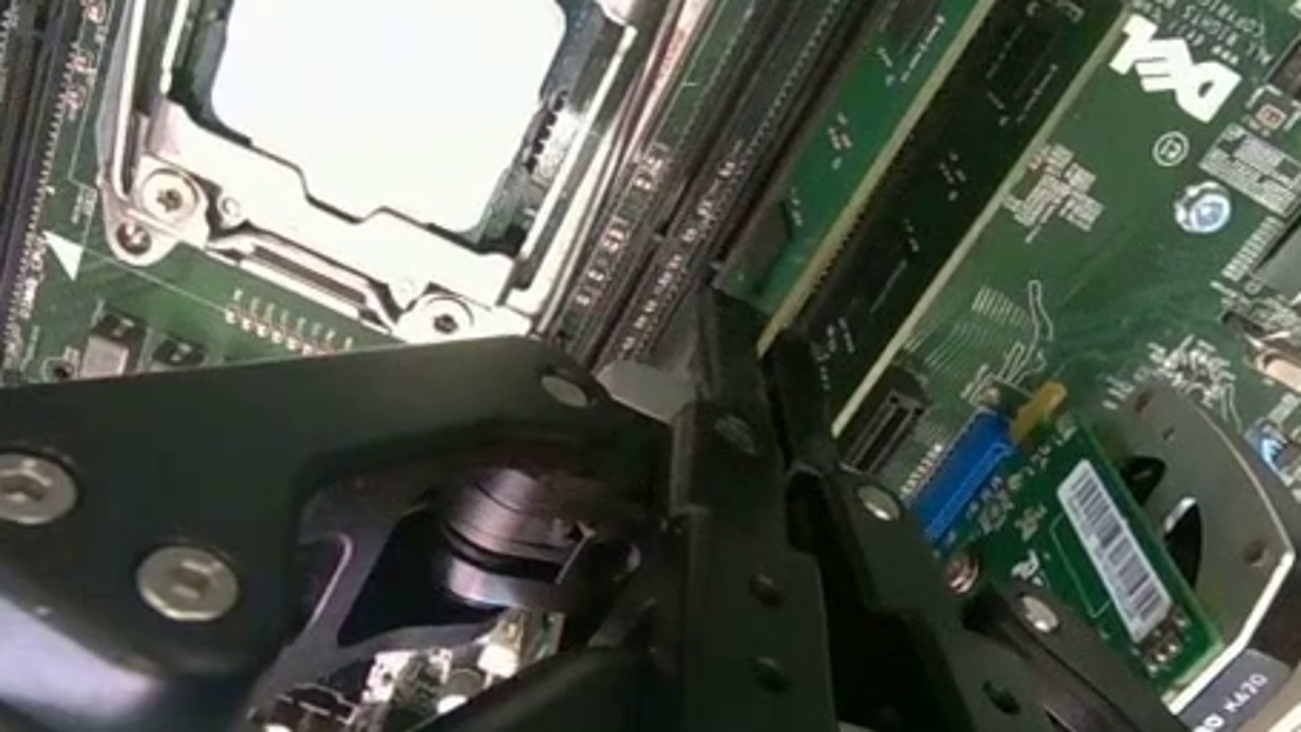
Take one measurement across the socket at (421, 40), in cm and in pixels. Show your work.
Physical size ≈ 7.6 cm
Endpoints: (157, 0), (677, 80)
Size in the image = √((677 - 157)² + (80 - 0)²) = 526 px
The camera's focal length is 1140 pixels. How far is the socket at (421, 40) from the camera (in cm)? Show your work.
Distance = focal length · physical size / size in the image = 1140 · 7.6 / 526 = 16.5 cm
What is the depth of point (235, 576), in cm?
7.6
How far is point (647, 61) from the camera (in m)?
0.163
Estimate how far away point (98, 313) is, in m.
0.189
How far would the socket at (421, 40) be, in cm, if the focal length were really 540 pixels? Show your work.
Distance = focal length · physical size / size in the image = 540 · 7.6 / 526 = 7.8 cm
